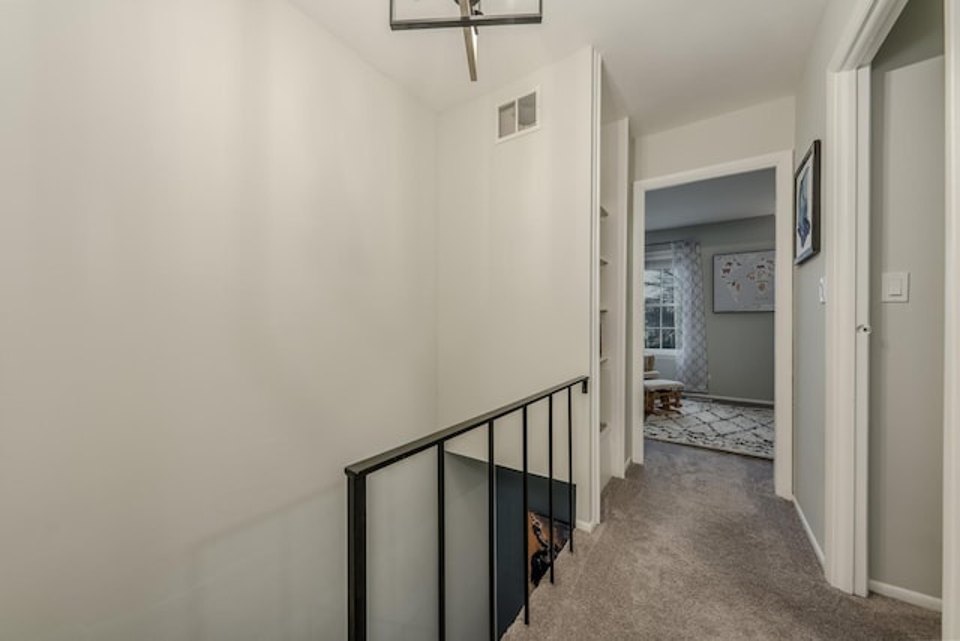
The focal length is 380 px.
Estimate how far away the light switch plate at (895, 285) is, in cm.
139.4
